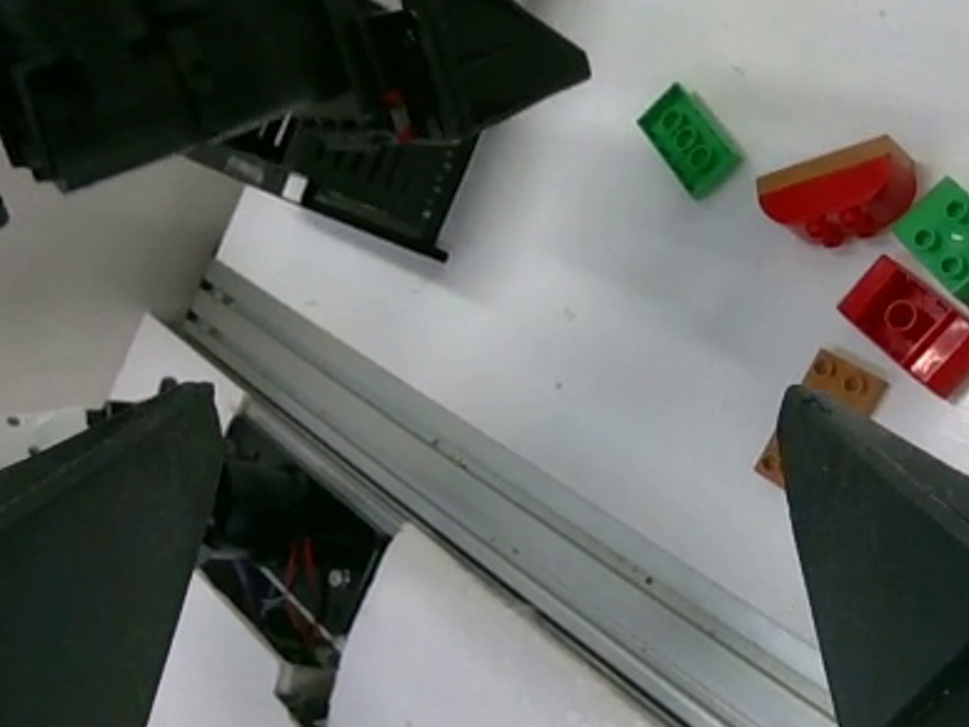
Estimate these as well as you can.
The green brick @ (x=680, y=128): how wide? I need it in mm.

A grasp on the green brick @ (x=680, y=128) requires a jaw opening of about 32 mm.

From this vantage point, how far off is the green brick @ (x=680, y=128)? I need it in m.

Seen from the camera, the green brick @ (x=680, y=128) lies at a depth of 0.517 m.

